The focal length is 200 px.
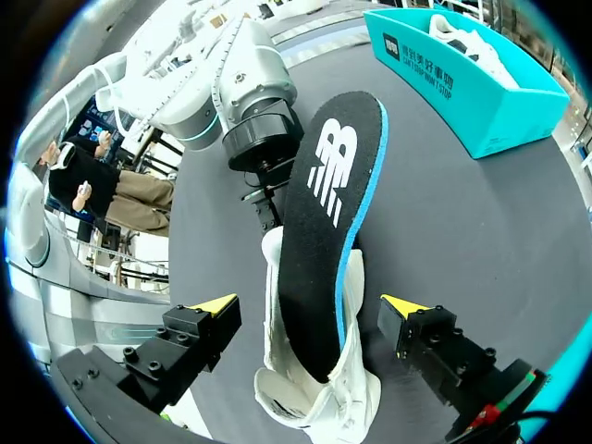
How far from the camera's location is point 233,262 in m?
0.303

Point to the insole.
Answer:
[329, 231]

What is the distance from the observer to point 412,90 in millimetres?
265

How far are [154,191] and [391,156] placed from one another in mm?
1448

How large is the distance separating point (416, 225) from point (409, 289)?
0.078 meters

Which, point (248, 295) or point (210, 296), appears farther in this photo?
point (210, 296)

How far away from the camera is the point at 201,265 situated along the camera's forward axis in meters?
0.335

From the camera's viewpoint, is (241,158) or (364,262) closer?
(241,158)

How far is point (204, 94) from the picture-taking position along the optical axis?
0.632ft

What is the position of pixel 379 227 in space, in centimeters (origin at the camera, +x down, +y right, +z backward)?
(-0.1, 8.6, -23.1)

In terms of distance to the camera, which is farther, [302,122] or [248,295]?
[302,122]

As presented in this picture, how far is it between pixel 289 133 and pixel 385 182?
0.151 metres

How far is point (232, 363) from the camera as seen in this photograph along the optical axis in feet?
0.831

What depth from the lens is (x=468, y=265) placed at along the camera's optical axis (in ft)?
0.571

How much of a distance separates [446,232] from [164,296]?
96.5 centimetres

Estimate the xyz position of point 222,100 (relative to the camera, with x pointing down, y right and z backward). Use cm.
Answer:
(-15.5, -10.8, -18.2)

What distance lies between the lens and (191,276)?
339 mm

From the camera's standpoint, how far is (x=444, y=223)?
200 millimetres
